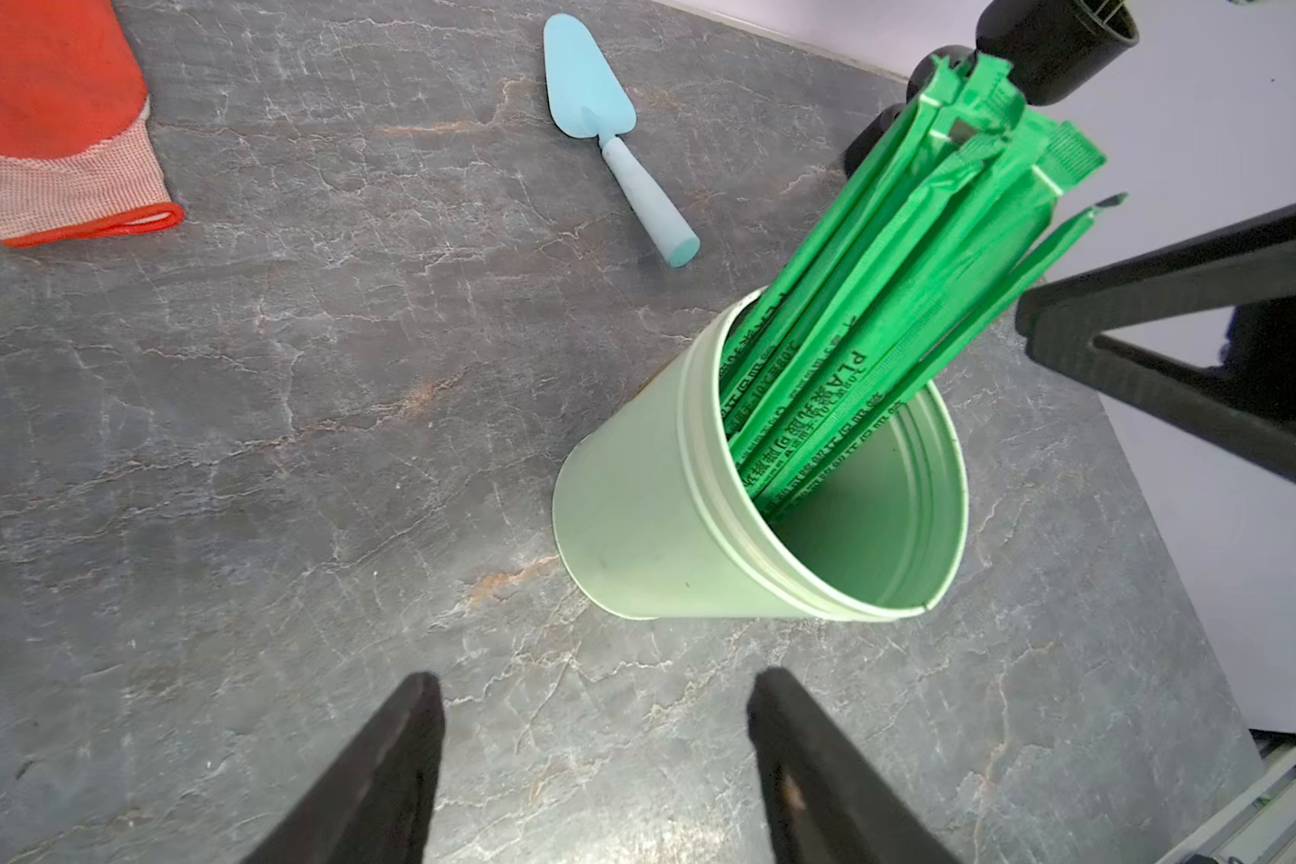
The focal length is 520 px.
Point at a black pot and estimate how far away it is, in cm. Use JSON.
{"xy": [1043, 29], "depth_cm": 36.1}
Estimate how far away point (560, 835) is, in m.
0.237
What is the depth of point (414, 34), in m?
0.359
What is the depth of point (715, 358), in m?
0.158
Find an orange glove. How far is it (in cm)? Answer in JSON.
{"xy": [11, 71], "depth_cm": 25.1}
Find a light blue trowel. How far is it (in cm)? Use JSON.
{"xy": [594, 109], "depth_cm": 38.5}
